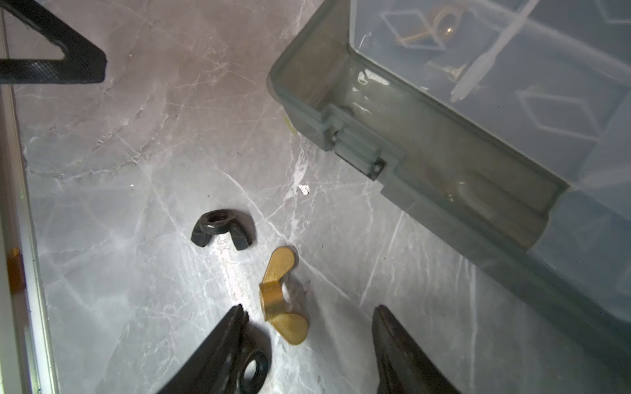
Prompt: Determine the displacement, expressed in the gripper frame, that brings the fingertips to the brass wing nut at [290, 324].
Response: 0.9 cm to the left, 2.9 cm down and 1.6 cm forward

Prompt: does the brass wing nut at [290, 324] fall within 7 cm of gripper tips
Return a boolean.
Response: true

